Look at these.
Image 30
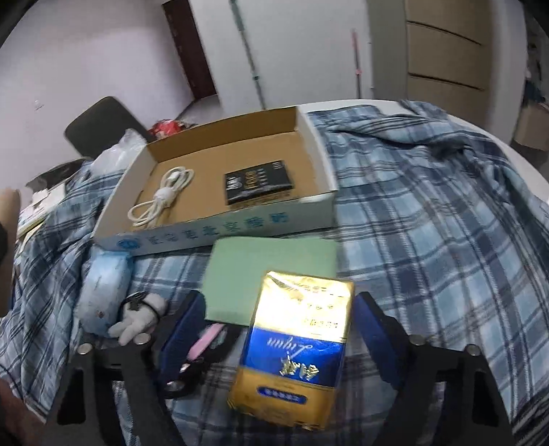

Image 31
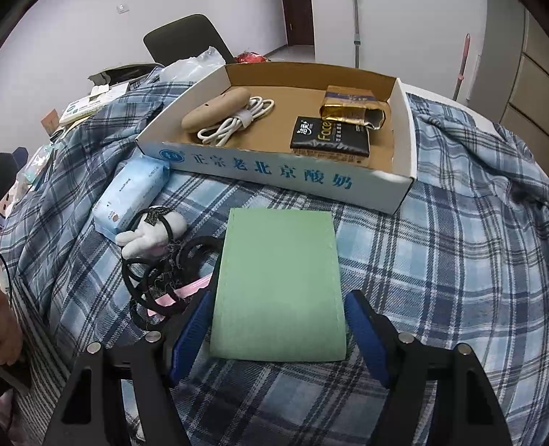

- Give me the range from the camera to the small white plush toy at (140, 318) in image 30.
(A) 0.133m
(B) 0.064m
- A
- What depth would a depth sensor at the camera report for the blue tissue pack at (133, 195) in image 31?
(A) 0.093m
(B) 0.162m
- B
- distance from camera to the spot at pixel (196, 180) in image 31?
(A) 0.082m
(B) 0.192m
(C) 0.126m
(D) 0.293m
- B
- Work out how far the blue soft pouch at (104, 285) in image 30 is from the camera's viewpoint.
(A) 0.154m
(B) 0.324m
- A
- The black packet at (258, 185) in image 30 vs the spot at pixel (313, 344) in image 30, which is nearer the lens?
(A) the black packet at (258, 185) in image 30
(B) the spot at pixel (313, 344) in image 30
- B
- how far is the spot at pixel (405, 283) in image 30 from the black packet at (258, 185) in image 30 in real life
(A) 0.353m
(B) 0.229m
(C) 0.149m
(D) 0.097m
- C
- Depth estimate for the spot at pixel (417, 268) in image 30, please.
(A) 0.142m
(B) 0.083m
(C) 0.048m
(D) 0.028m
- A
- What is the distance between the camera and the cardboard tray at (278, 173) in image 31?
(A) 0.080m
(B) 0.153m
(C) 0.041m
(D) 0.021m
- B
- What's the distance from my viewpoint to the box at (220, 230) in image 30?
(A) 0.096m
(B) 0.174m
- B
